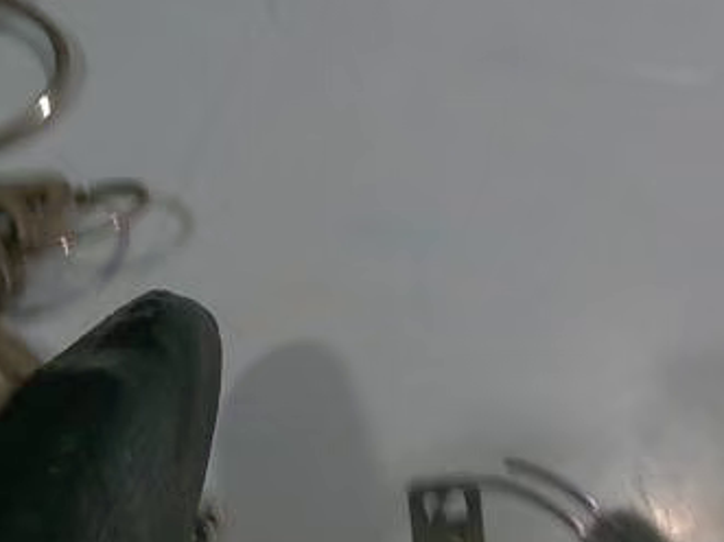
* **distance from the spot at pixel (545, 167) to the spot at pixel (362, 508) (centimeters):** 7
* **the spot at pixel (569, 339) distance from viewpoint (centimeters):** 14
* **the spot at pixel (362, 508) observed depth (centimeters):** 12
